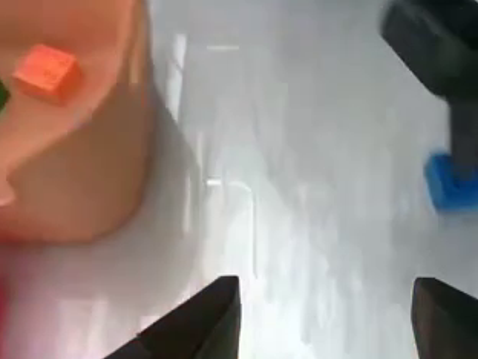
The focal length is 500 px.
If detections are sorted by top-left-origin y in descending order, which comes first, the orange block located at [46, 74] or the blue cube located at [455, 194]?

the blue cube

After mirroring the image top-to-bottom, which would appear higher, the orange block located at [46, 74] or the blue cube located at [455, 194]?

the blue cube

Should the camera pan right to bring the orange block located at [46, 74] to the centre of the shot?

no

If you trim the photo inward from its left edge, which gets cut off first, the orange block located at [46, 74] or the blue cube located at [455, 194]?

the orange block

